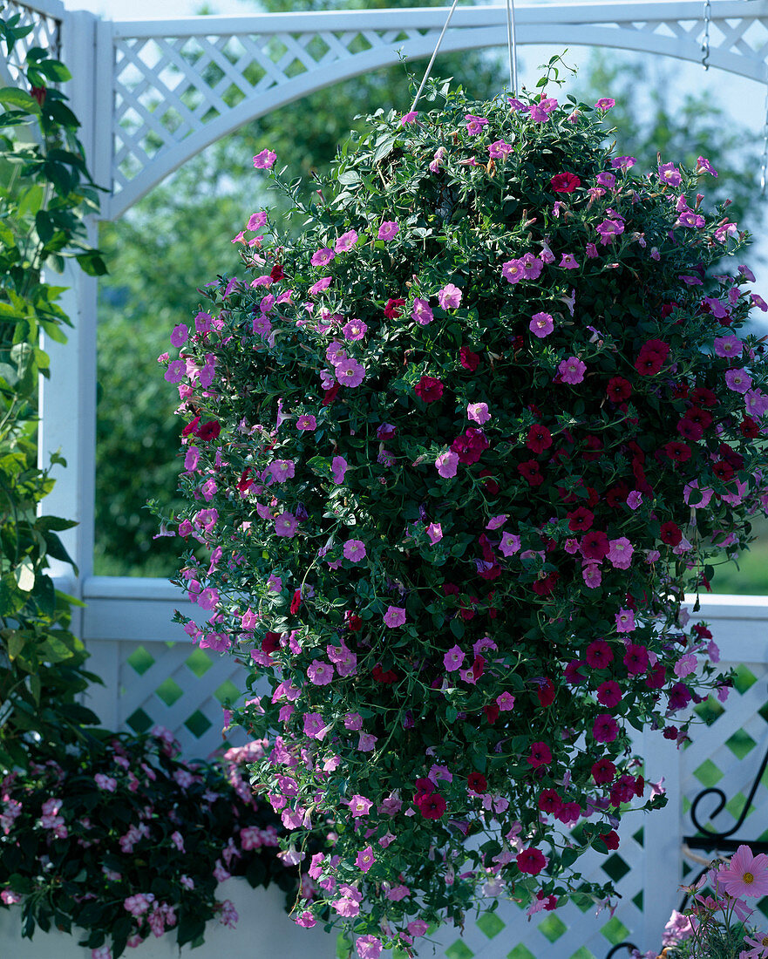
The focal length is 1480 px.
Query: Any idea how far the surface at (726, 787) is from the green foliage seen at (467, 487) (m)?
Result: Straight line: 1.04 m.
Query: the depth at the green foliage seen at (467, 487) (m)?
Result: It's about 1.73 m away.
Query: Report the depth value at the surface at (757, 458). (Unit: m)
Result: I'd estimate 1.80 m.
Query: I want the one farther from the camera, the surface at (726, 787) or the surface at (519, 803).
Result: The surface at (726, 787) is further away.
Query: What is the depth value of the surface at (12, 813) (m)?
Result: Its depth is about 2.29 m.
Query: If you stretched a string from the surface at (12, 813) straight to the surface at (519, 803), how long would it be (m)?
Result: Estimated: 0.88 m.
